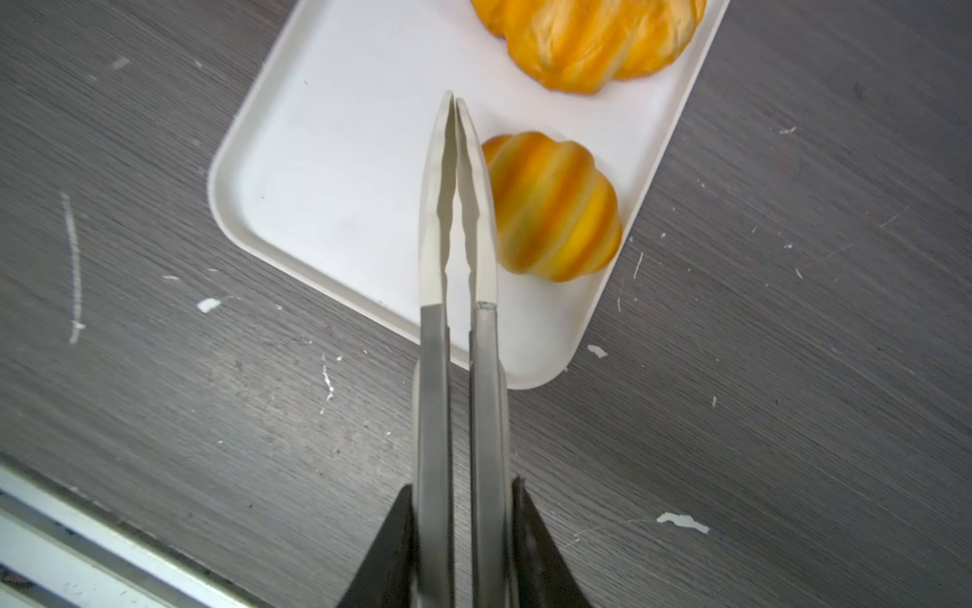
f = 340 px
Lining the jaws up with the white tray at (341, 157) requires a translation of 6.8 centimeters to the left and 7.1 centimeters up.
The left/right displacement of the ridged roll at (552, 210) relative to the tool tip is 4.3 centimeters to the right.
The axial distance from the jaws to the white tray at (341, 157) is 15.4 centimeters.
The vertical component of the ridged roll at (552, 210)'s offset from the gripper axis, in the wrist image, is 5.4 centimeters up.
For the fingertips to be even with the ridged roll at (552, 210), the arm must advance 9.8 centimeters.
